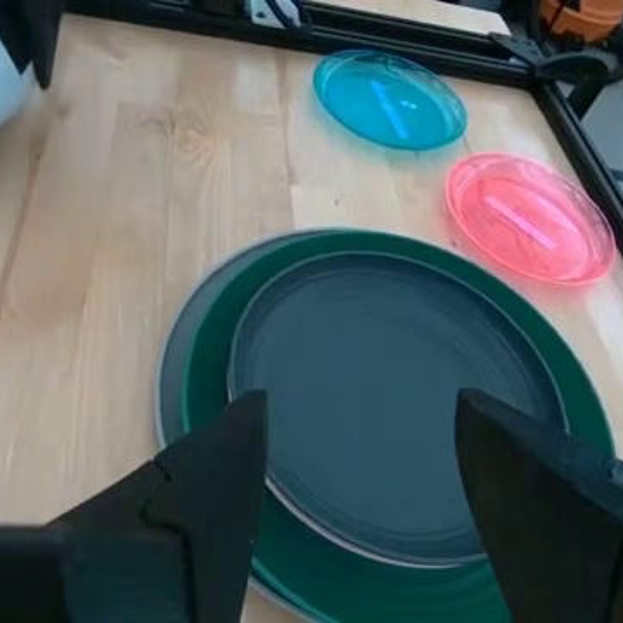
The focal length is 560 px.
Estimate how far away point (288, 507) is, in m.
0.254
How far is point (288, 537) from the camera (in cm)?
25.4
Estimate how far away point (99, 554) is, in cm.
3.9
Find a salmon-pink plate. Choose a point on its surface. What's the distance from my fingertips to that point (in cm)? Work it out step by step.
Where the fingertips would meet: pixel (361, 412), depth ~ 10.9 cm
Salmon-pink plate: pixel (528, 217), depth ~ 50.1 cm
Ahead = object depth - fingertip depth = 50.1 - 10.9 = 39.2 cm
Right of the fingertips ~ 18.8 cm
Down from the fingertips ~ -10.8 cm
Straight-line distance = sqrt(ahead**2 + right**2 + down**2) = sqrt(39.2**2 + 18.8**2 + (-10.8)**2) = 44.8 cm
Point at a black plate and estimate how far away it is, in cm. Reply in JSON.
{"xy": [369, 334], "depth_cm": 34.9}
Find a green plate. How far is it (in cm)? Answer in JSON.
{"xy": [334, 582], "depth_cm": 24.5}
